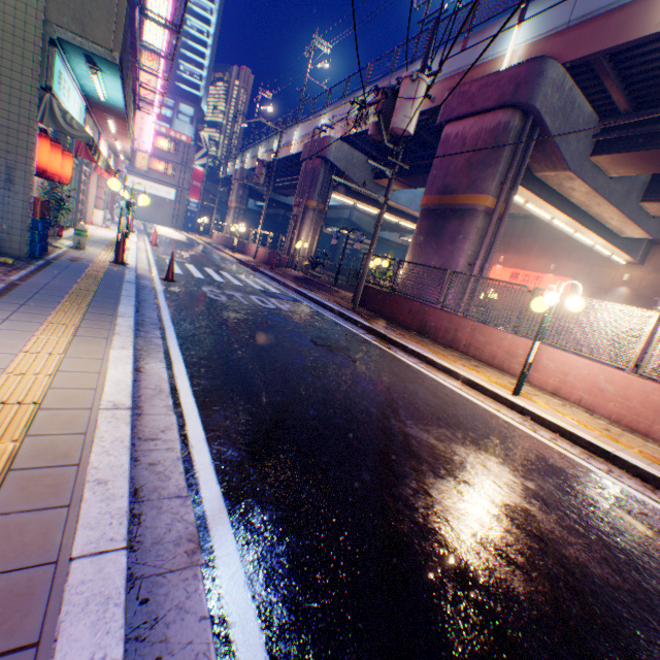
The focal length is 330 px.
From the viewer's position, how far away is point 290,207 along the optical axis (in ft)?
149

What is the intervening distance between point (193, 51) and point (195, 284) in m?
80.3

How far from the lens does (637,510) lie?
3.84m

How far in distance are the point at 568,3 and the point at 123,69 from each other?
13.3 m

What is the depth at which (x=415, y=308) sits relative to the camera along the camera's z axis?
444 inches

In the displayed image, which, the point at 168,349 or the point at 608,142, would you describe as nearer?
the point at 168,349

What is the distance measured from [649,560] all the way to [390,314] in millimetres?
9675

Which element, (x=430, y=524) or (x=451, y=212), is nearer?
(x=430, y=524)

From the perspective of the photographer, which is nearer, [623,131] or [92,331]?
[92,331]

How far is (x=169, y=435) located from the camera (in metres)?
2.88

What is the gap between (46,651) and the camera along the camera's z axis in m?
1.21

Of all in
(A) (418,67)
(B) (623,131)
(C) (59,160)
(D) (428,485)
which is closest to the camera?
(D) (428,485)

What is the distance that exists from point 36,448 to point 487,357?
358 inches

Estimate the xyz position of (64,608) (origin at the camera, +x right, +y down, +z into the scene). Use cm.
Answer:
(-108, 113, 134)

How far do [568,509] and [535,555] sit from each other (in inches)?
45.3

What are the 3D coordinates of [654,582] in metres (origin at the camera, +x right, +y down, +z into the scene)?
(2.70, 2.10, 2.74)

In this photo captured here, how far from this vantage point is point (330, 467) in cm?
308

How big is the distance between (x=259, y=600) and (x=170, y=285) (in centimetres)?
885

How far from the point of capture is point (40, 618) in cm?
129

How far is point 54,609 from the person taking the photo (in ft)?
4.36

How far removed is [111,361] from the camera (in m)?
3.49

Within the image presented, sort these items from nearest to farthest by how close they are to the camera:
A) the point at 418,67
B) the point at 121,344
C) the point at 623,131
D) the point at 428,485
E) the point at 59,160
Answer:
the point at 428,485, the point at 121,344, the point at 59,160, the point at 623,131, the point at 418,67

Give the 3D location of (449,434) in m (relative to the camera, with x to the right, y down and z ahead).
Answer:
(1.62, 1.42, 4.49)
